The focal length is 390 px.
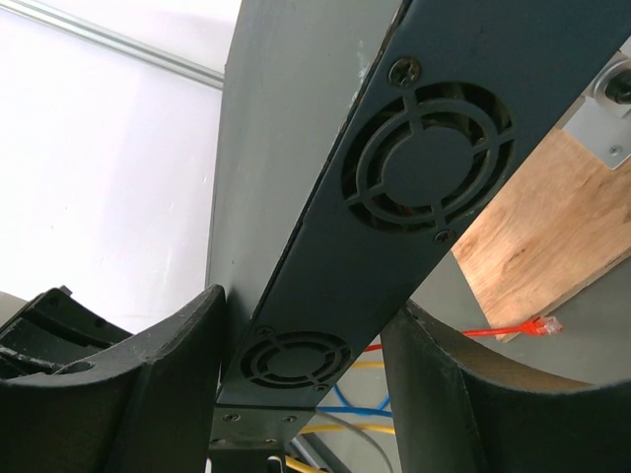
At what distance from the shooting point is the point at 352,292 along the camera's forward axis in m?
0.107

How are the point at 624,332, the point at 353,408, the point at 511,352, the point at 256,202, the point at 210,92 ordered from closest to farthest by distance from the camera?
the point at 256,202
the point at 624,332
the point at 511,352
the point at 353,408
the point at 210,92

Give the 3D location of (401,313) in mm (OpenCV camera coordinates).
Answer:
(25, 22, 112)

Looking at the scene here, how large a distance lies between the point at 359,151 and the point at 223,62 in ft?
2.963

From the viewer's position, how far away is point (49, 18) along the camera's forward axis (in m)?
0.786

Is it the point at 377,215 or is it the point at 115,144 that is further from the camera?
the point at 115,144

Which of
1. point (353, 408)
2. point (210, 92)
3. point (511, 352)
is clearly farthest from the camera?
point (210, 92)

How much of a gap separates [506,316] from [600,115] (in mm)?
197

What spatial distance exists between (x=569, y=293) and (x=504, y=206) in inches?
4.50

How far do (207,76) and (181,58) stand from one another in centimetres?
6.6

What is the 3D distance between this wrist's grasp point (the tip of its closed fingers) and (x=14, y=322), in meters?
0.204

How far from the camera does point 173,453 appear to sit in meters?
0.081

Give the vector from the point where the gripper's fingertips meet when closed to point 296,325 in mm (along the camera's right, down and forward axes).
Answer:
(-2, 5, -35)

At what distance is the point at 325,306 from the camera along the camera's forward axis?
4.32 inches

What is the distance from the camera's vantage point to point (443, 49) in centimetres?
6.4

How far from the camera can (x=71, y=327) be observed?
25.3 centimetres

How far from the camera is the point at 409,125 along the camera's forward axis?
7.4 cm

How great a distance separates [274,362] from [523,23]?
0.362 ft

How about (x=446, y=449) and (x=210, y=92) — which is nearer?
(x=446, y=449)

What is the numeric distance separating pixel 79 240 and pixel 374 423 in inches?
27.63

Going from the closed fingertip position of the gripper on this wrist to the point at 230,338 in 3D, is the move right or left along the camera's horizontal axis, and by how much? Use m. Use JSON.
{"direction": "left", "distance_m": 0.025}

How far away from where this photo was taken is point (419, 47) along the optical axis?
6.3 cm

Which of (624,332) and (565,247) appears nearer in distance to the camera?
(624,332)

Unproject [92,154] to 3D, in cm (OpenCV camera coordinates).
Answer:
(-48.4, -18.6, 83.0)

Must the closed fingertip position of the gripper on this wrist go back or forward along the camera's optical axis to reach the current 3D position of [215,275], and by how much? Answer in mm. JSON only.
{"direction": "forward", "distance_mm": 44}

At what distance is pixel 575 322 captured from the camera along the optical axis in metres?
0.325

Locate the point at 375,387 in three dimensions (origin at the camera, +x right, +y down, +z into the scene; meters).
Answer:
(0.086, 0.213, 0.553)
